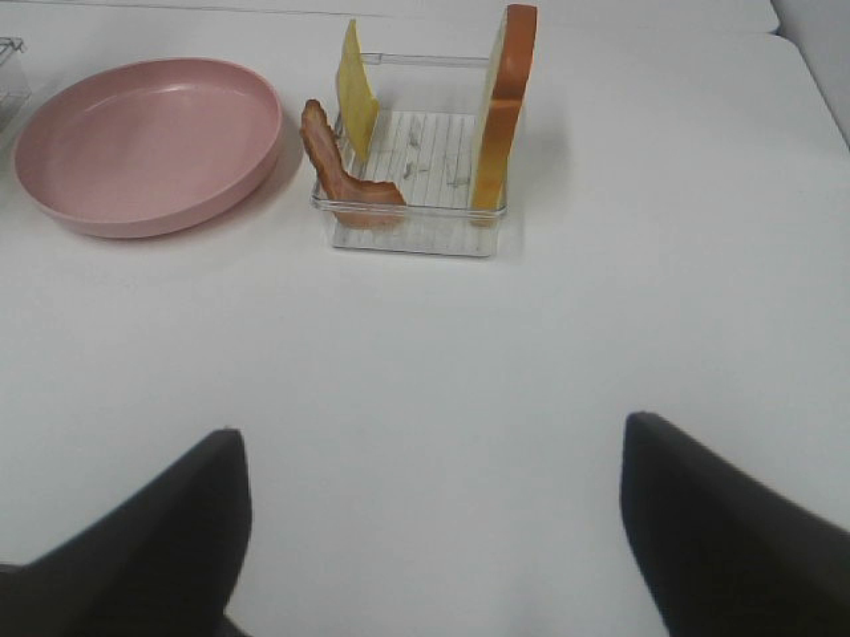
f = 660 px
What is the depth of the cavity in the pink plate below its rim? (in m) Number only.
0.024
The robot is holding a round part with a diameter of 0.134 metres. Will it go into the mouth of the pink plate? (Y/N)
Y
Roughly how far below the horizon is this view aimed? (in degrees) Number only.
53
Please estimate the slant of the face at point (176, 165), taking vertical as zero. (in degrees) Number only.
89
